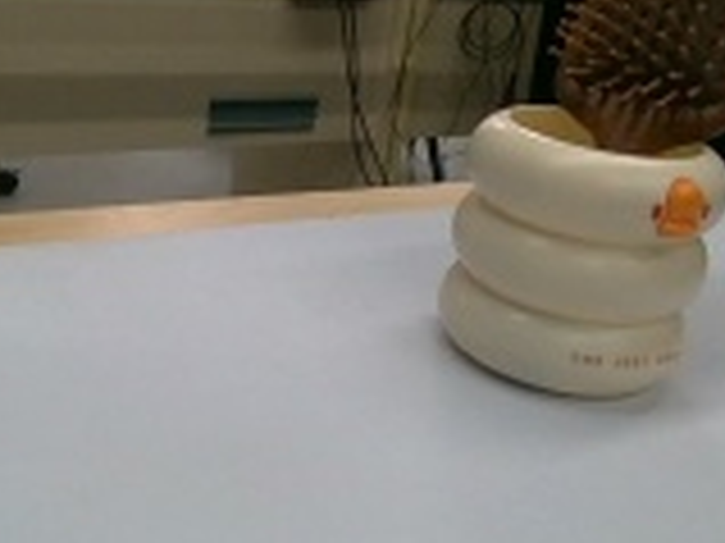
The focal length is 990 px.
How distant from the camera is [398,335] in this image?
1.444 feet

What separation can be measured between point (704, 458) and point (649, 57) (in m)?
0.158

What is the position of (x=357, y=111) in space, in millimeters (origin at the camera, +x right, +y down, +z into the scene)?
(-14, -289, 1803)

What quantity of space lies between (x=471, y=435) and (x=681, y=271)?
0.104 m

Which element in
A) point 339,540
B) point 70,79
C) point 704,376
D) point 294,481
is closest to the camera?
point 339,540

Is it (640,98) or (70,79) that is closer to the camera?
(640,98)

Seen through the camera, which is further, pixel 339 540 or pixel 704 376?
pixel 704 376

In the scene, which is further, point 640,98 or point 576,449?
point 640,98

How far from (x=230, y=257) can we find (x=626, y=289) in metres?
0.197

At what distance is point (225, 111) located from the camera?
1678 millimetres

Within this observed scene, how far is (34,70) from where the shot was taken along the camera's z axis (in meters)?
1.466

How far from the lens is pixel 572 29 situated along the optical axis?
0.425 meters

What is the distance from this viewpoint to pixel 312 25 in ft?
5.528

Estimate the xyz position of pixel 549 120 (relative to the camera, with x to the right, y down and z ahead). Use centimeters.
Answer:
(7.8, -6.4, 43.5)

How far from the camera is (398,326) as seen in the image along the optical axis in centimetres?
44.7

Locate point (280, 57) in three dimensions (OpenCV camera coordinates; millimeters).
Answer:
(-144, -365, 1683)

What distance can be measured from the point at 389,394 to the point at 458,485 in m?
0.061

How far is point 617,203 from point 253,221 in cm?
26.7

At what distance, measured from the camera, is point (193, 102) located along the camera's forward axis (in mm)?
1640

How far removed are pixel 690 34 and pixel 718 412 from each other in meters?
0.151

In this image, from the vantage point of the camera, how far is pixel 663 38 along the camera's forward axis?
0.411 m

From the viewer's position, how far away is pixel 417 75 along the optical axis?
1830mm

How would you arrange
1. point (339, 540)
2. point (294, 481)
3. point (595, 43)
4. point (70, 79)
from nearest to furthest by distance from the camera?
point (339, 540) → point (294, 481) → point (595, 43) → point (70, 79)
